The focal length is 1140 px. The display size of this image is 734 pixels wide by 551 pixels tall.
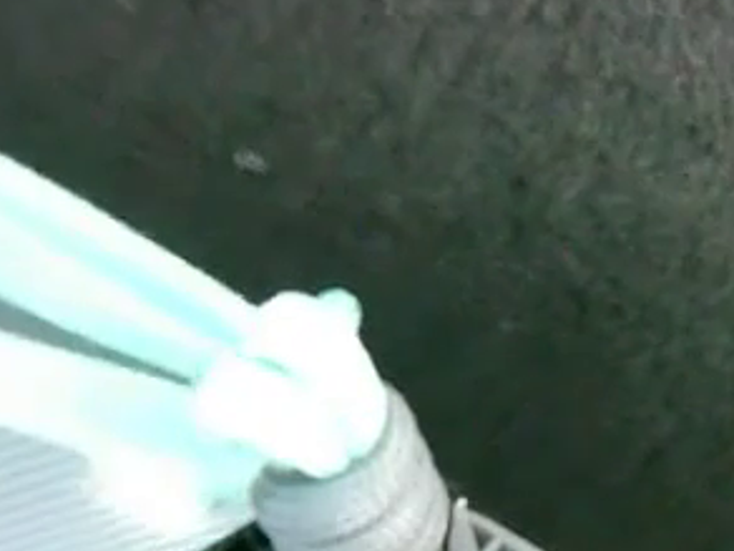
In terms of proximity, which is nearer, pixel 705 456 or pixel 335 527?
pixel 335 527

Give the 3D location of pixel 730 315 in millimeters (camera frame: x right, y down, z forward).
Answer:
(64, 7, 198)

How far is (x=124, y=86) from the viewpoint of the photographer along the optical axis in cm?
20.0

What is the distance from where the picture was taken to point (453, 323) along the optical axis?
0.667 ft

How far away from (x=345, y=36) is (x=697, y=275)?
0.073m

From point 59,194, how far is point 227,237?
0.096ft

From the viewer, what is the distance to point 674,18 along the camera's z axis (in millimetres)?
188

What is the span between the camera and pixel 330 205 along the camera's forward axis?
0.201 m

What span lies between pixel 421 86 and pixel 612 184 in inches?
1.44

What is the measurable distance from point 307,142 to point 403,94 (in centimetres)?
1.8

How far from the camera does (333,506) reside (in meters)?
0.118

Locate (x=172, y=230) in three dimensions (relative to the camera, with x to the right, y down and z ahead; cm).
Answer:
(-3.4, -0.8, 20.4)

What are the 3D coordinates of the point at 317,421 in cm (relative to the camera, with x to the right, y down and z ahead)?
(-0.5, 1.5, 11.7)

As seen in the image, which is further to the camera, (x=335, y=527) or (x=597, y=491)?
(x=597, y=491)

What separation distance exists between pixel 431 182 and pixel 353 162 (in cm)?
1.4

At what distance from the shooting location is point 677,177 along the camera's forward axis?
0.194m

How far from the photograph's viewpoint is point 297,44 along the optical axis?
195mm

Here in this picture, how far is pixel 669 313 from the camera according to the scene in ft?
0.654

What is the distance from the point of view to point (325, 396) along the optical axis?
11.9 cm

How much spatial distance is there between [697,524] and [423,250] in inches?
2.85
